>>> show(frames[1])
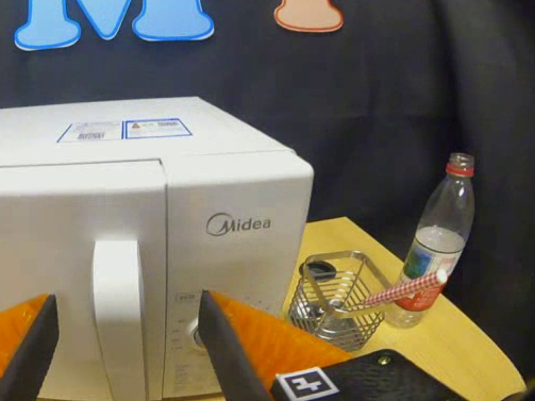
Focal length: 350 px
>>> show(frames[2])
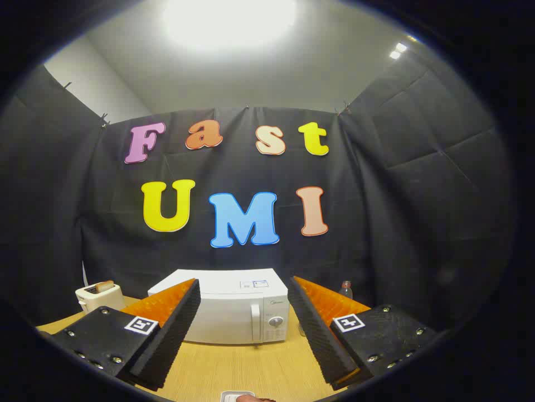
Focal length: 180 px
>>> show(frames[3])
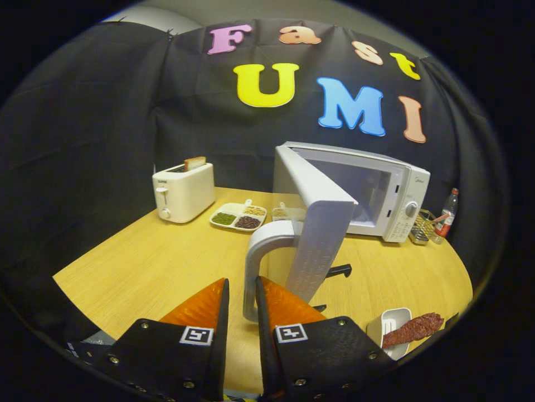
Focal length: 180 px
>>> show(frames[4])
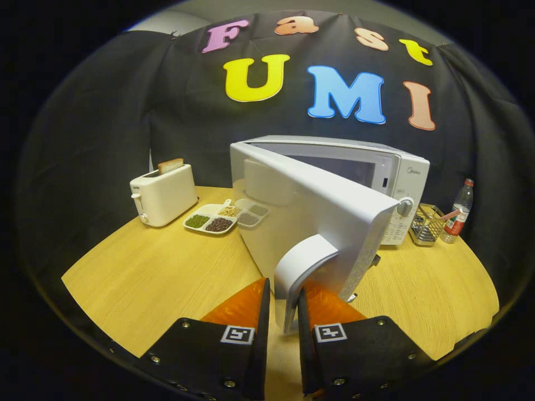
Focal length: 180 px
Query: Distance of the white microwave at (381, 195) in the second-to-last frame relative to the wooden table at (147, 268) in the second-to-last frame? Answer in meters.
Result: 0.600
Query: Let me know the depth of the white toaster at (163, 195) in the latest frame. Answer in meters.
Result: 0.466
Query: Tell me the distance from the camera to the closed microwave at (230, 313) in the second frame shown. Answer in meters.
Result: 0.383
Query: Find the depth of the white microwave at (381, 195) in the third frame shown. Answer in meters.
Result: 0.424
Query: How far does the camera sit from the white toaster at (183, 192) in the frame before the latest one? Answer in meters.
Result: 0.449
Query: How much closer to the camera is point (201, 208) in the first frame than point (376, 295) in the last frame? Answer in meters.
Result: 0.090
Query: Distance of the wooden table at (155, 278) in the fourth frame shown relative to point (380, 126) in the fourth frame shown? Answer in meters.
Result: 0.942
